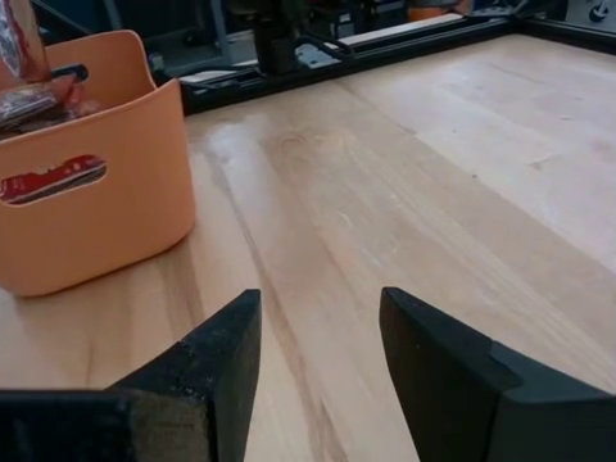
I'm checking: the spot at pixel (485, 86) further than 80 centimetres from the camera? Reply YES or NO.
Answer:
NO.
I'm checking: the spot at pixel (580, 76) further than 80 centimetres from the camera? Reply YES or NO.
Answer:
NO.
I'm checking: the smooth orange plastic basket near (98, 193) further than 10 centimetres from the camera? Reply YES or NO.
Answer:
YES.
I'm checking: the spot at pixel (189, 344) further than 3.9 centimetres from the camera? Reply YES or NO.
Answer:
YES.
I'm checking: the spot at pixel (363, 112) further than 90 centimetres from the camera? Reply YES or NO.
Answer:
NO.
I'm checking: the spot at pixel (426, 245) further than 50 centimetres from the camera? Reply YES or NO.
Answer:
NO.
